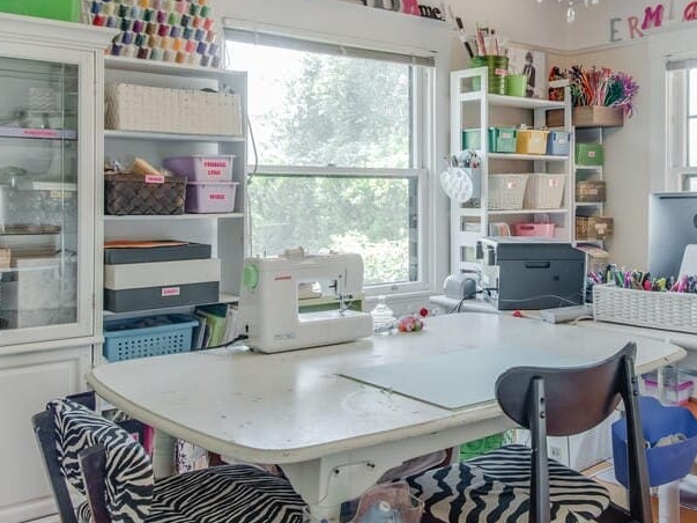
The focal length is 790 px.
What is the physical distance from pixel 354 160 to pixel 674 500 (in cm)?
238

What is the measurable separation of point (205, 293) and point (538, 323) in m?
1.37

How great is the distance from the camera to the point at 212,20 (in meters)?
3.61

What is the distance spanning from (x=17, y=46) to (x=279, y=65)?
1320 mm

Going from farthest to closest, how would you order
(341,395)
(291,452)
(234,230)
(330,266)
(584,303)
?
(234,230) → (584,303) → (330,266) → (341,395) → (291,452)

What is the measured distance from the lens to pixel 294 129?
3.97 metres

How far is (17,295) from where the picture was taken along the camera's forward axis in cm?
299

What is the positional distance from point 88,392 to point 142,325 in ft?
1.71

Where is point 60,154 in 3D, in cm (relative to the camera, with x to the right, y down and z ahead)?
(-101, -39, 308)

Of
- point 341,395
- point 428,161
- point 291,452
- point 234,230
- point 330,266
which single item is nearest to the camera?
point 291,452

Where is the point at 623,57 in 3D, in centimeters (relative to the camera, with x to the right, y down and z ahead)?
(168, -125, 455)

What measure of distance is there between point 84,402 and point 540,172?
3.21m

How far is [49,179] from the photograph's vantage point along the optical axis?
3.07 m

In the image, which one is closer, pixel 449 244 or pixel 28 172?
pixel 28 172

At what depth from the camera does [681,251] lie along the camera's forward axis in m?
2.72

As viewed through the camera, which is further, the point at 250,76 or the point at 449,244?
the point at 449,244

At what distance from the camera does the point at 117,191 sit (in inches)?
124

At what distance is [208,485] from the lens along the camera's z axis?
200 cm

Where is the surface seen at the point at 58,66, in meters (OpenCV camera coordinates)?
(-1.00, -0.70, 3.01)

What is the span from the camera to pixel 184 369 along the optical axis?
209 cm

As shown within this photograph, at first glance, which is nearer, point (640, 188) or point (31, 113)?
point (31, 113)

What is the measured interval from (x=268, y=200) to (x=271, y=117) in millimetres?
403

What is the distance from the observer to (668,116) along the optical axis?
169 inches
